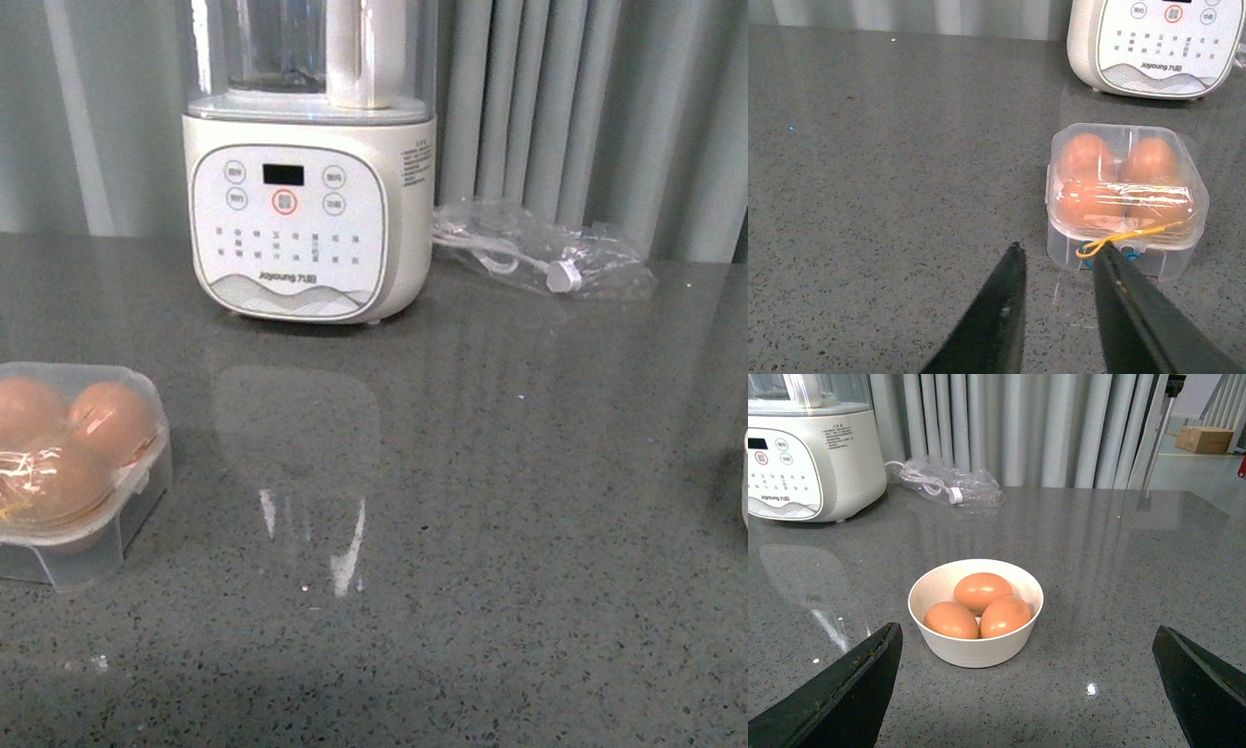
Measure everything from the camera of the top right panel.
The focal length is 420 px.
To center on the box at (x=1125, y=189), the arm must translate right.
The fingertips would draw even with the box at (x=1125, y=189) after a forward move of 142 millimeters.
